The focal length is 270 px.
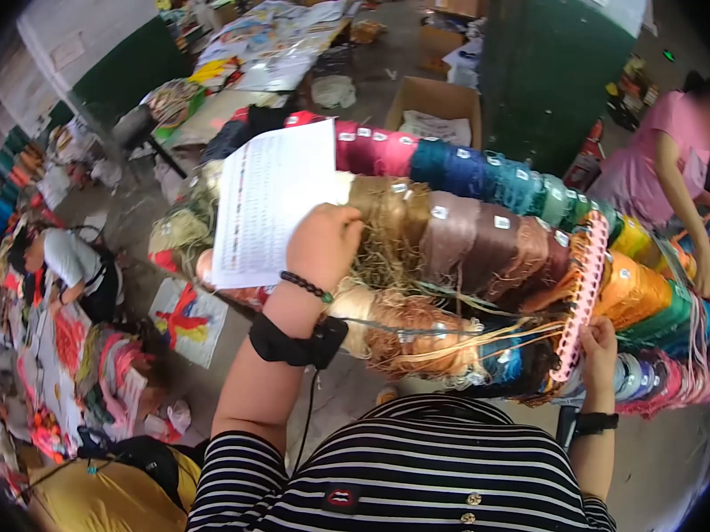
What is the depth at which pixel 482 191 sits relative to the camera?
53.7 centimetres

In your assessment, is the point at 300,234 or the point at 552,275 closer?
the point at 300,234

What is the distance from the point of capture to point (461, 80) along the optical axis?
1513 mm

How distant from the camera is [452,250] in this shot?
419 mm

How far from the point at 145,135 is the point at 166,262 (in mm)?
892

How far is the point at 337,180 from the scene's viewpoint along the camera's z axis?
42.9 centimetres

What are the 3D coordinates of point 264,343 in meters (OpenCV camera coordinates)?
(-0.093, 0.080, 0.265)

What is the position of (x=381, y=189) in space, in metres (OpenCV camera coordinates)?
(0.041, -0.118, 0.409)

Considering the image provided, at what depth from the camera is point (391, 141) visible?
53.5 centimetres

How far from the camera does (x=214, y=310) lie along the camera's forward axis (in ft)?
5.069

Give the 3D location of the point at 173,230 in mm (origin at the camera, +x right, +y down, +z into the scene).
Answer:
(-343, -68, 432)

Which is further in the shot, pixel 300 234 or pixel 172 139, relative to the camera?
pixel 172 139

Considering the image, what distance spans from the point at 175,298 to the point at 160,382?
0.597m

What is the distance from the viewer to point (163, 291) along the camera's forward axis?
1.587m

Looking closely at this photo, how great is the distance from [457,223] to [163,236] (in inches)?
20.44

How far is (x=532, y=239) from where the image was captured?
36.6 centimetres

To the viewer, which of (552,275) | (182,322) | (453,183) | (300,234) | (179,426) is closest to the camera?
(300,234)

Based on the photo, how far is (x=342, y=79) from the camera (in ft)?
7.323

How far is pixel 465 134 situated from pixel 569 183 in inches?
29.97

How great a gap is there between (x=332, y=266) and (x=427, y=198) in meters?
0.201

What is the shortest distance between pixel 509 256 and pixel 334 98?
7.403 feet

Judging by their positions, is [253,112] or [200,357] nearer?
[253,112]

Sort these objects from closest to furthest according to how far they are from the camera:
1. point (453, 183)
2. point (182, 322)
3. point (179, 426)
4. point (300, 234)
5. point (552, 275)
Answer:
point (300, 234), point (552, 275), point (453, 183), point (179, 426), point (182, 322)
